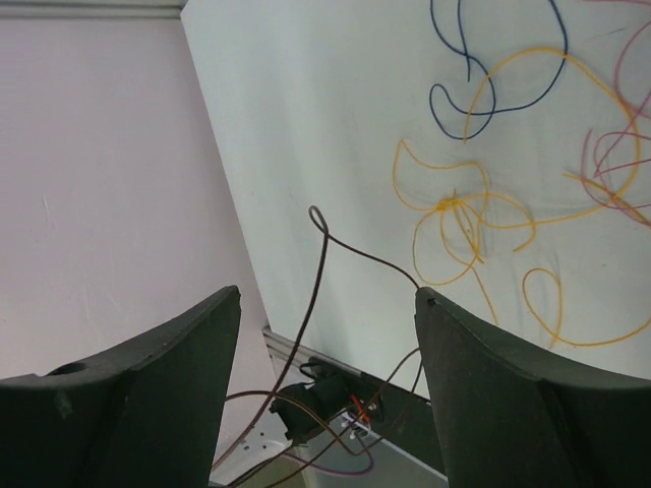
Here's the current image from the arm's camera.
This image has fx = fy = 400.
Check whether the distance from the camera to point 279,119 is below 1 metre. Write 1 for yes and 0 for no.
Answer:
1
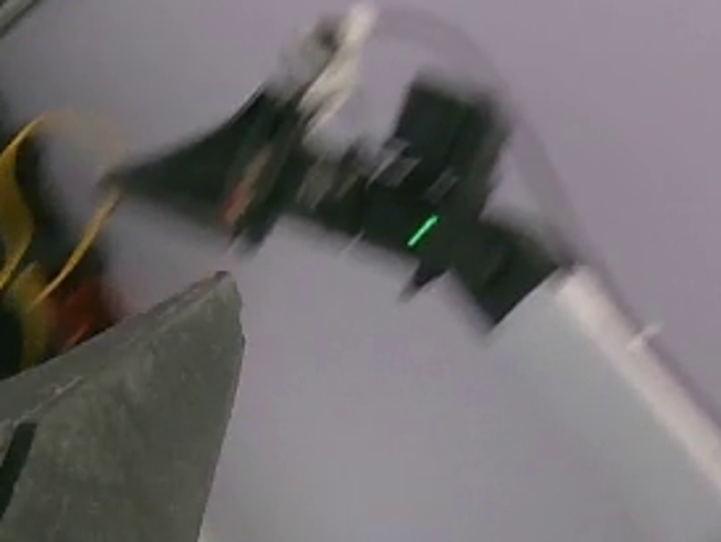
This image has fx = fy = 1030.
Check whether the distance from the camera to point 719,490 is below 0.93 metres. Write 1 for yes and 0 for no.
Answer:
1
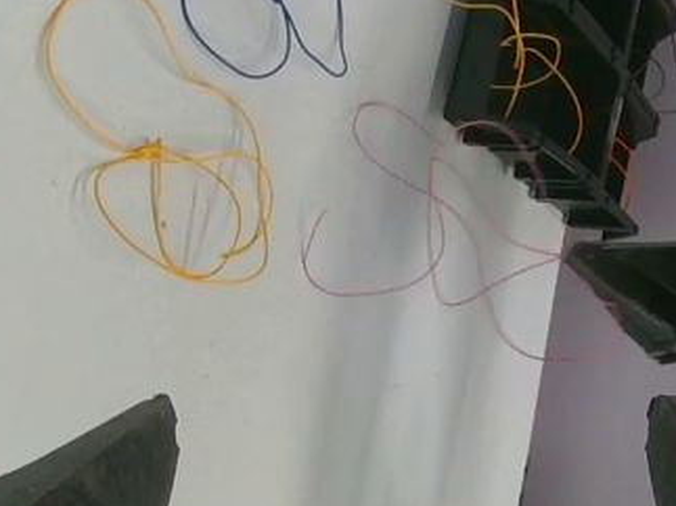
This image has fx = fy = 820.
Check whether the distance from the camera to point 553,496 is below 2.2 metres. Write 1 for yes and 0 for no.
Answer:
1
